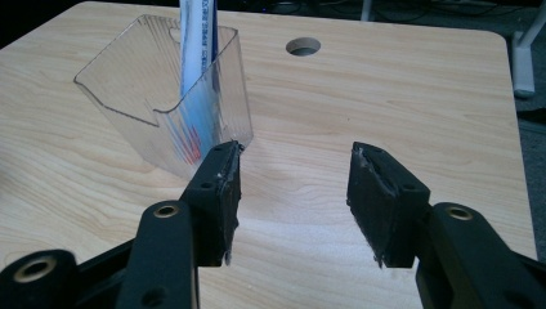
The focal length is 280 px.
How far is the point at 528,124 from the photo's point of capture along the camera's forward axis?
1.06 metres

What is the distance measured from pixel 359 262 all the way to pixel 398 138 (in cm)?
13.3

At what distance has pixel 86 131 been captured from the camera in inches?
13.37

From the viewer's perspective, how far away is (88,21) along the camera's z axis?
0.55m

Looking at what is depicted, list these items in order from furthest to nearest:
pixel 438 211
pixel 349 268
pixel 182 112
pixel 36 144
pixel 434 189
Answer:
pixel 36 144 → pixel 434 189 → pixel 349 268 → pixel 182 112 → pixel 438 211

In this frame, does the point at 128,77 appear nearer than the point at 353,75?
Yes

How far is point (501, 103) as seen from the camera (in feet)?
0.96

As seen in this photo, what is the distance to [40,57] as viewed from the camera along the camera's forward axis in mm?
476

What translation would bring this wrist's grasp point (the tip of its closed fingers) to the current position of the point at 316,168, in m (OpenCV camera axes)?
(0.033, 0.007, 0.155)

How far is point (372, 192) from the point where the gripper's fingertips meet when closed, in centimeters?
3.6

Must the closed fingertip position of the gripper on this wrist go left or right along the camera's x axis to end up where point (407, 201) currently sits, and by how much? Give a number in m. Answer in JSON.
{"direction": "right", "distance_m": 0.026}

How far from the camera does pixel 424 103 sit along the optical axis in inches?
11.96

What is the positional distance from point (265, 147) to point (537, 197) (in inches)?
41.03

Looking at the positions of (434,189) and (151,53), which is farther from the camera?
(151,53)

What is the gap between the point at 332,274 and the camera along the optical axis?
20.7 cm

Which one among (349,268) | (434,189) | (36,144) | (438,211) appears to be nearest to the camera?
(438,211)

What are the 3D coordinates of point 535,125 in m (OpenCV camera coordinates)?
(0.991, -0.109, 1.050)

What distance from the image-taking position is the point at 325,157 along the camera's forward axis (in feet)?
0.90

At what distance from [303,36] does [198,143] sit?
0.918 ft

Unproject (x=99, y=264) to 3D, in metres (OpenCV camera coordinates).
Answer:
(-0.039, 0.025, 0.062)

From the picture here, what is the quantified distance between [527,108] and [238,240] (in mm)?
1385

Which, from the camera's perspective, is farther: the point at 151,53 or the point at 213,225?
the point at 151,53

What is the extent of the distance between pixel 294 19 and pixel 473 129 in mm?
309

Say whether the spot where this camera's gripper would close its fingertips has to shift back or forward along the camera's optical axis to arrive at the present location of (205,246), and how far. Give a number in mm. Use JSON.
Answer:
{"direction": "back", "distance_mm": 35}

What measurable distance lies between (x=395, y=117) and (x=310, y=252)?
0.562ft

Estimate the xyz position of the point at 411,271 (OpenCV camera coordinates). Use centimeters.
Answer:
(10.1, 8.5, 20.2)

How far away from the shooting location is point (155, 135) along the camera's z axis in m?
0.22
